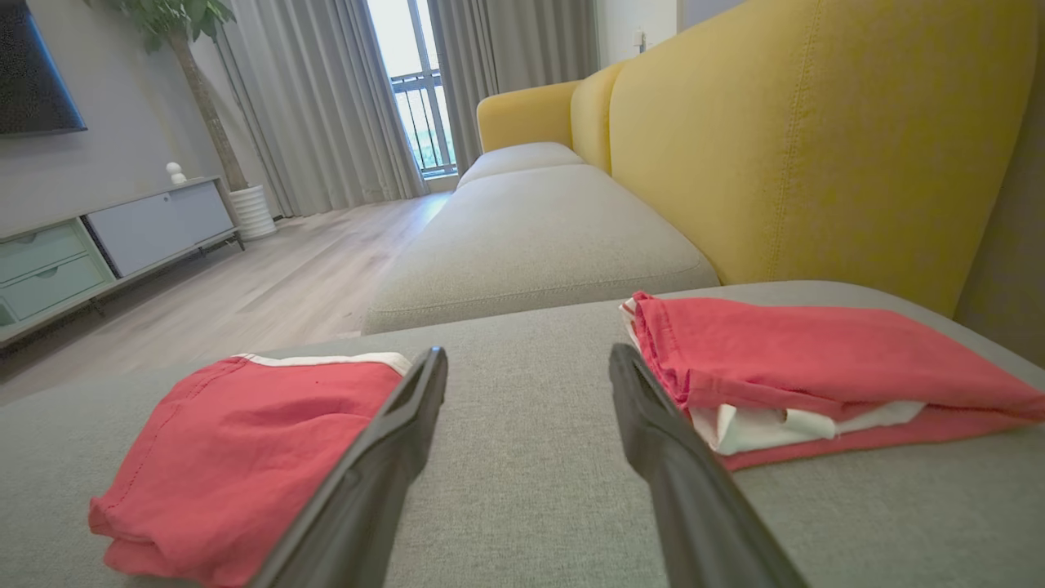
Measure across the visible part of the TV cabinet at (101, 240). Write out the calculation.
True size ≈ 36.4 cm
Edges: (89, 210), (120, 287)
Apparent size = sqrt((120 - 89)^2 + (287 - 210)^2) = 83 px
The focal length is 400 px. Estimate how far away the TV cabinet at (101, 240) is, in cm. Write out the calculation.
Depth = focal length * true size / apparent size = 400 * 36.4 / 83 = 175.4 cm
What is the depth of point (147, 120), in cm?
243.8
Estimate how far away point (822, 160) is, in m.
0.459
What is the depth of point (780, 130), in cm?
47.0
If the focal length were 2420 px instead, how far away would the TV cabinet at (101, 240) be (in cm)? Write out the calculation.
Depth = focal length * true size / apparent size = 2420 * 36.4 / 83 = 1061.3 cm
